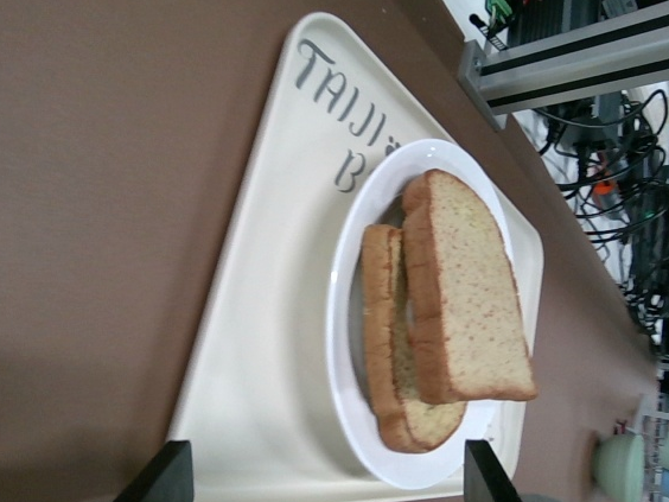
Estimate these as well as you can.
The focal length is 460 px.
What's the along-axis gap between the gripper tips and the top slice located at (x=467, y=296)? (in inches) I'd say 4.2 in.
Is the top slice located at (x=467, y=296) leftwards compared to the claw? no
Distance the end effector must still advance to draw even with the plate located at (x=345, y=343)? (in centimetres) Approx. 11.1 cm.
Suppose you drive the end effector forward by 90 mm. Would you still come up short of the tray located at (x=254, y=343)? no
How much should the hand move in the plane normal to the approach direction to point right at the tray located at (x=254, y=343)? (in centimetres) Shift 4.2 cm to the left and 2.3 cm up.
